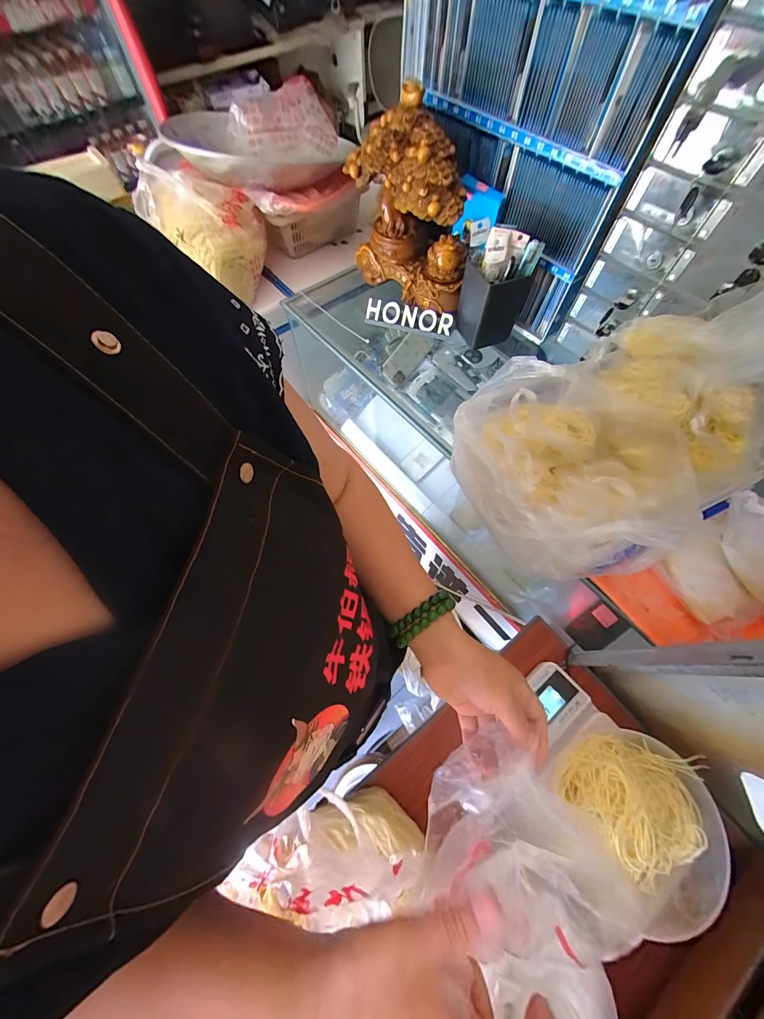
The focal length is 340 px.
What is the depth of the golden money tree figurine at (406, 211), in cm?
61.5
